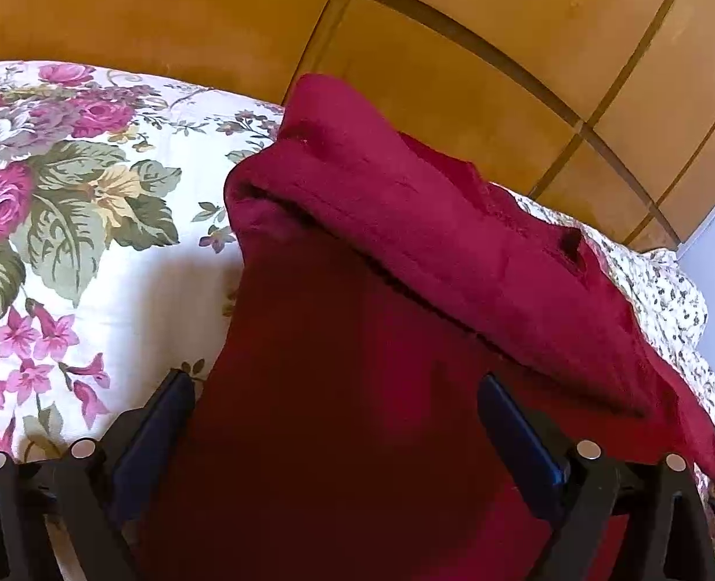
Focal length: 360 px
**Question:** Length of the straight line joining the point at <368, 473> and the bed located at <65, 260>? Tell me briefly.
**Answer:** 5.3 inches or so.

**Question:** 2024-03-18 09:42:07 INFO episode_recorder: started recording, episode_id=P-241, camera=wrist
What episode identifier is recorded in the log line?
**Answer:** P-241

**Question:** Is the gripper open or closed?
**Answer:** The gripper is open.

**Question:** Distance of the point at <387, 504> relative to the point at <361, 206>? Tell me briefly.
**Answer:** 4.3 inches or so.

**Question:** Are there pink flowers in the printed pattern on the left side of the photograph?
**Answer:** Yes, there are.

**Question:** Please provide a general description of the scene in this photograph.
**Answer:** A dark red piece of fabric, partly folded over itself, lies on a white cloth with a floral print. Behind it is a glossy orange-brown surface divided into panels by dark lines. Dark gripper fingers extend into the view from the lower left and lower right.

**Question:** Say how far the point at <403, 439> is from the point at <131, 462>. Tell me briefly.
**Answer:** That's roughly 3.5 inches.

